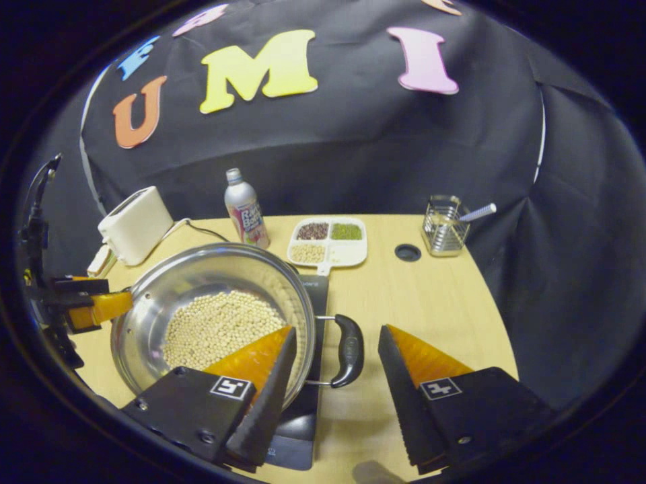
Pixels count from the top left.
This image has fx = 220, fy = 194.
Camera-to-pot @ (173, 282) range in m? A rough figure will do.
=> 0.25 metres
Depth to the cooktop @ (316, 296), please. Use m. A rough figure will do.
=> 0.29 metres
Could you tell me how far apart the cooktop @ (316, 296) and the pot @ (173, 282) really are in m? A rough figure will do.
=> 0.21 metres
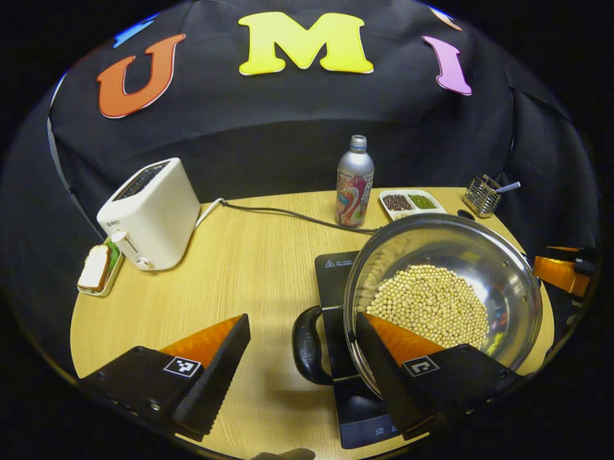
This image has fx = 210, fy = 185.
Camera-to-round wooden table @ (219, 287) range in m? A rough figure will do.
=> 0.29 metres
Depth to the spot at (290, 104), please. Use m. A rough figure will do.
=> 0.42 metres
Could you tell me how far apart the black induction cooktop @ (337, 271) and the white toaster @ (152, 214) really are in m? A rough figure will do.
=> 0.29 metres
